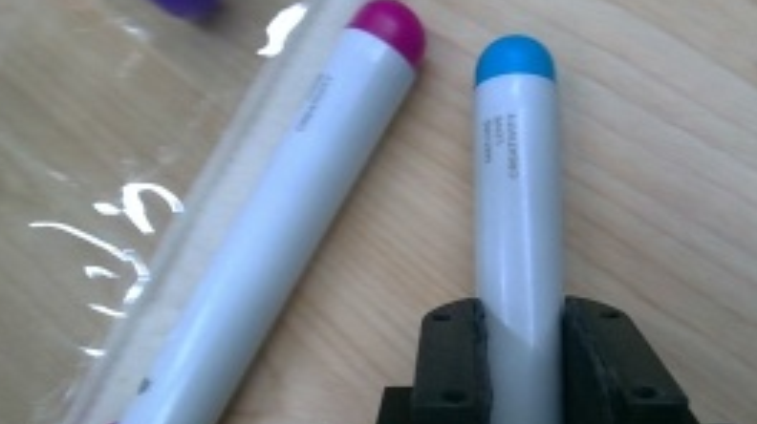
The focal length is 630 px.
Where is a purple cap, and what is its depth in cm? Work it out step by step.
Location: (382, 18)
Opposite edges: (363, 7), (424, 45)
Size in the image = sqrt((424 - 363)^2 + (45 - 7)^2) = 72 px
Real size ≈ 1.2 cm
Depth = focal length * real size / size in the image = 630 * 1.2 / 72 = 10.5 cm
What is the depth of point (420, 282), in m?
0.12
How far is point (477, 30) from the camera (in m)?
0.12
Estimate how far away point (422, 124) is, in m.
0.12
